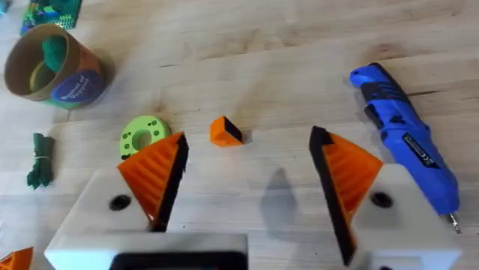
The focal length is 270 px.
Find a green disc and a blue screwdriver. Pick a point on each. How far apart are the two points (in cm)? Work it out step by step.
Green disc: at (147, 130), depth ≈ 47.4 cm
Blue screwdriver: at (390, 111), depth ≈ 35.9 cm
Gap in the image plane ≈ 35.9 cm
Depth gap = 47.4 − 35.9 = 11.5 cm
Total distance = √(gap in the image plane² + depth gap²) = √(35.9² + 11.5²) = 37.7 cm
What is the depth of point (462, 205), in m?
0.34
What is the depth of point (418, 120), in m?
0.35
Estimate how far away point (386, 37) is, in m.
0.43
